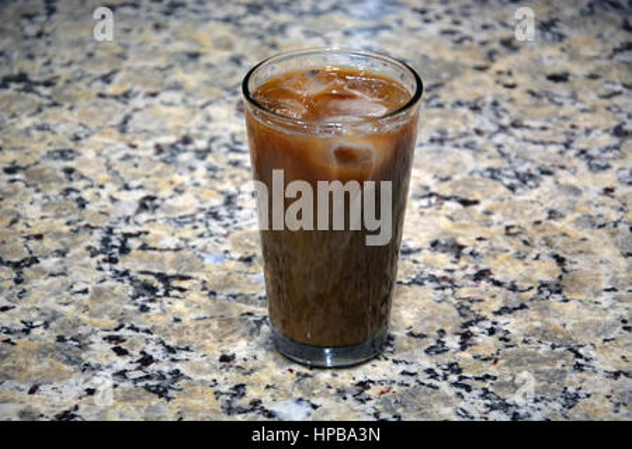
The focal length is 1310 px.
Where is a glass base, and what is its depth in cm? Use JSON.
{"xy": [330, 352], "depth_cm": 68.6}
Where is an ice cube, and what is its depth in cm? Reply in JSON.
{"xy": [357, 107], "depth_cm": 64.1}
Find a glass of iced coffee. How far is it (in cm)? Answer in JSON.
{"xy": [330, 194], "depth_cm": 62.9}
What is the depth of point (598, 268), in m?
0.76
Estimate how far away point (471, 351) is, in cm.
69.8
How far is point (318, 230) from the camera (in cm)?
64.4
